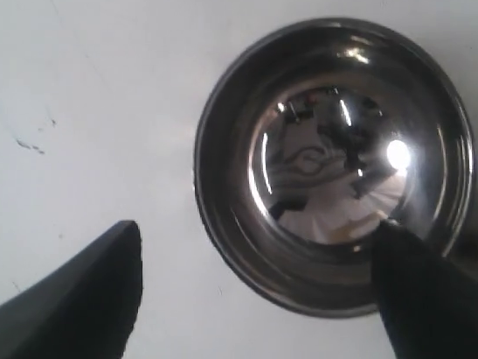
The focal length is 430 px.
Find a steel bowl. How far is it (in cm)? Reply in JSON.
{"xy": [335, 131], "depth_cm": 19.2}
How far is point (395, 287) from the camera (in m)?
0.104
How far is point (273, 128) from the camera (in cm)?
19.0
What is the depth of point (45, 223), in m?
0.221
